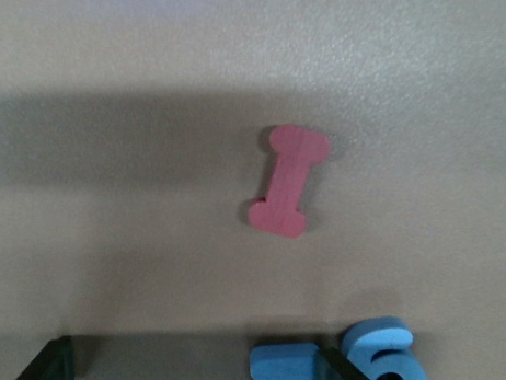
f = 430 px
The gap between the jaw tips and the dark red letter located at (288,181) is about 8cm.
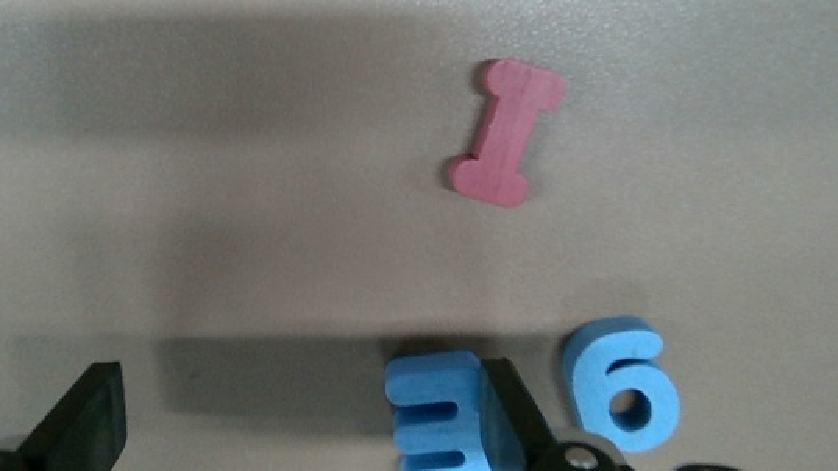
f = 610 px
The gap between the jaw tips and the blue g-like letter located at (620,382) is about 8cm.
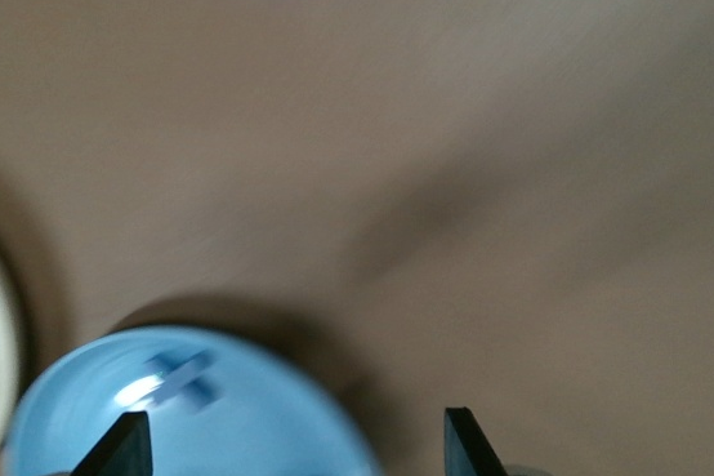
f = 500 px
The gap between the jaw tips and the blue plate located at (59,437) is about 17cm.
